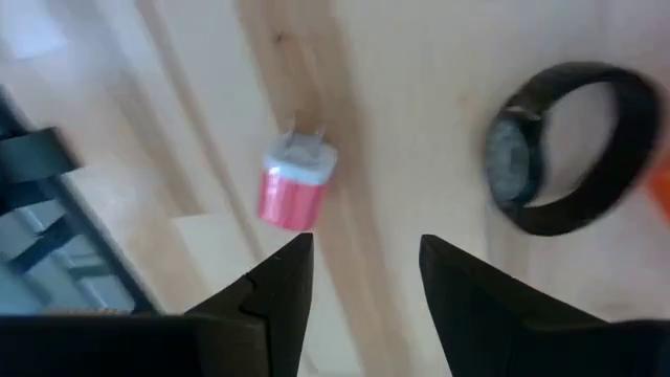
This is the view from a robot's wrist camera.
Input: What's the red-and-white plug's width?
Output: ~1.1 inches
Input: Kindly provide the distance between the red-and-white plug at (x=295, y=183) and the black watch at (x=565, y=147).
Output: ~4.5 inches
Input: Next: overall length of the red-and-white plug.
Output: ~1.8 inches
Input: From the camera, how far is the black watch?
Output: ~5.6 inches
